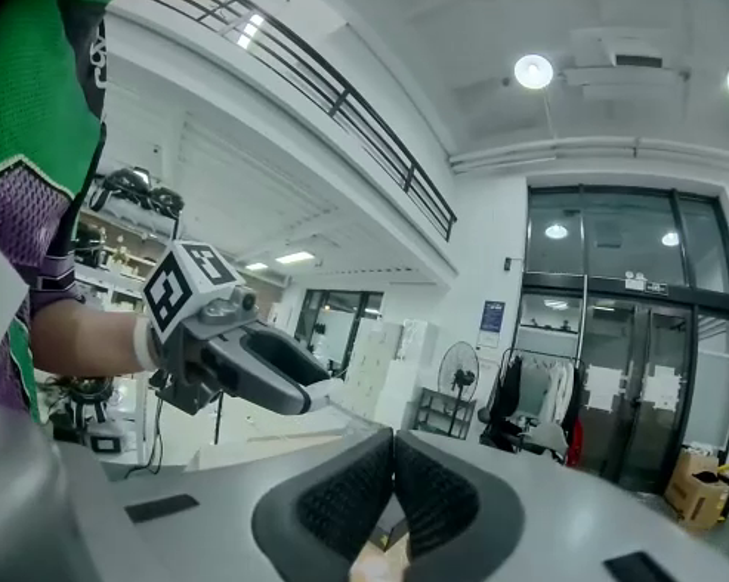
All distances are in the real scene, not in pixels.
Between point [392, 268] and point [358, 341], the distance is 1.57 meters.
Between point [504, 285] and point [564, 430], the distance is 2.11 meters.
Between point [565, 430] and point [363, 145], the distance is 4.06 meters.
